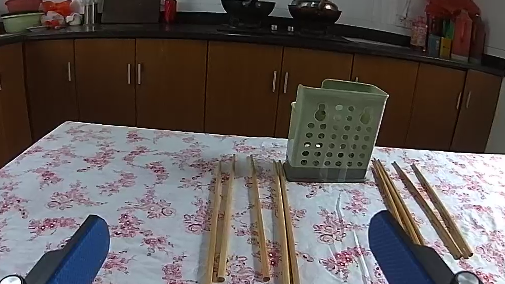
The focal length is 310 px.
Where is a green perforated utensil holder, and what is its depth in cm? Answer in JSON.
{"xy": [334, 118], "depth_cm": 41.6}
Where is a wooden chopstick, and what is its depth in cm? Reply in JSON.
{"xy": [255, 191], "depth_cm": 40.8}
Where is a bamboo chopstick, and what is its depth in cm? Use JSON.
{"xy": [281, 173], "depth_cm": 46.1}
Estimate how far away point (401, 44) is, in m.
2.030
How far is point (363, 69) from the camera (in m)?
1.550
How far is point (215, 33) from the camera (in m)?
1.501
